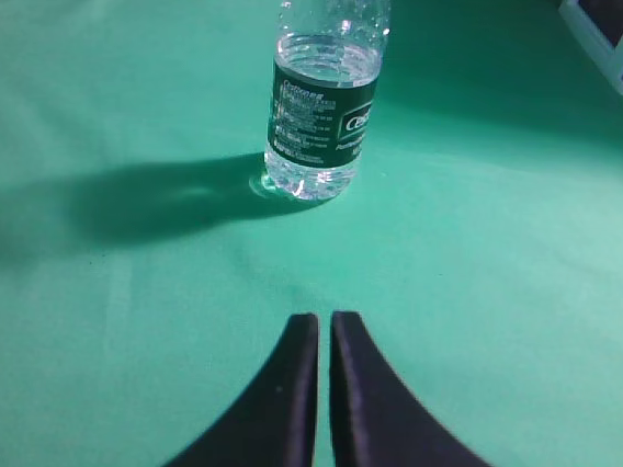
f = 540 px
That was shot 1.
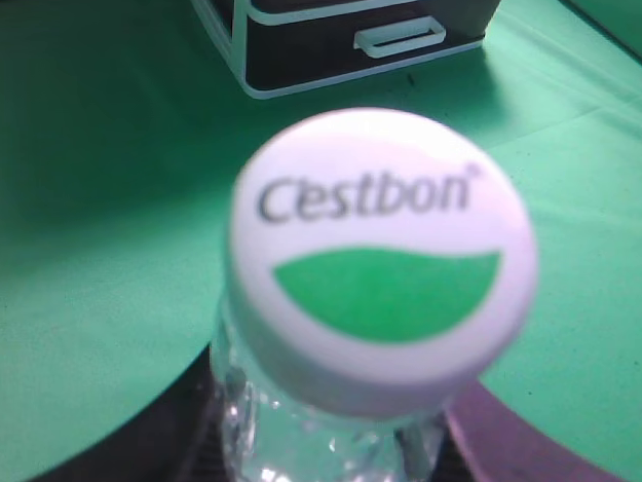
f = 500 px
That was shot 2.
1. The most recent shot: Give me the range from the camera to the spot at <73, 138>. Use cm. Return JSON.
{"value_cm": 47.5}
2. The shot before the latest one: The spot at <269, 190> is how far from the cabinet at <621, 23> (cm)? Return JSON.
{"value_cm": 43.6}
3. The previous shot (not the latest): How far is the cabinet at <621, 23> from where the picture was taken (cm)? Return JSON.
{"value_cm": 54.0}
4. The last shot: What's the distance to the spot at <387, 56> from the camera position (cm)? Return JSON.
{"value_cm": 58.6}
